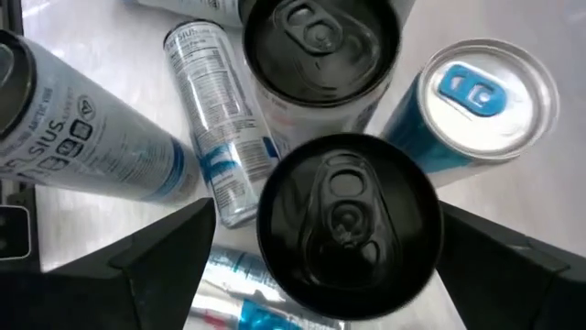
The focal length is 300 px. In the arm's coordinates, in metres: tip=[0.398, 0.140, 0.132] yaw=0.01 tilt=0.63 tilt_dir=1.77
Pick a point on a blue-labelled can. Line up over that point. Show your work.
Blue-labelled can: pixel (477, 111)
Spot straight below the gripper: (320, 214)
Gap right in the picture ≈ 0.061 m
Gap up in the picture ≈ 0.039 m
Picture right, in the arm's axes = (cos(yaw), sin(yaw)) = (cos(0.01), sin(0.01)) = (1.000, 0.010)
Picture up, in the arm's axes = (-sin(yaw), cos(yaw)) = (-0.010, 1.000)
Move = gap right * picture right + gap up * picture up = 0.061 * (1.000, 0.010) + 0.039 * (-0.010, 1.000) = (0.061, 0.040) m
Goal = tip + move = (0.398, 0.140) + (0.061, 0.040) = (0.459, 0.180) m
Distance to move = sqrt(0.061^2 + 0.040^2) = 0.073 m
Lined up before the move (within 0.02 m)? 0.073 >= 0.02, so no
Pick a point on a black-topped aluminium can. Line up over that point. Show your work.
Black-topped aluminium can: pixel (322, 42)
Spot straight below the gripper: (320, 214)
Gap right in the picture ≈ 0.003 m
Gap up in the picture ≈ 0.057 m
Picture right, in the arm's axes = (cos(yaw), sin(yaw)) = (cos(0.01), sin(0.01)) = (1.000, 0.010)
Picture up, in the arm's axes = (-sin(yaw), cos(yaw)) = (-0.010, 1.000)
Move = gap right * picture right + gap up * picture up = 0.003 * (1.000, 0.010) + 0.057 * (-0.010, 1.000) = (0.002, 0.057) m
Goal = tip + move = (0.398, 0.140) + (0.002, 0.057) = (0.400, 0.197) m
Distance to move = sqrt(0.002^2 + 0.057^2) = 0.057 m
Lined up before the move (within 0.02 m)? 0.057 >= 0.02, so no
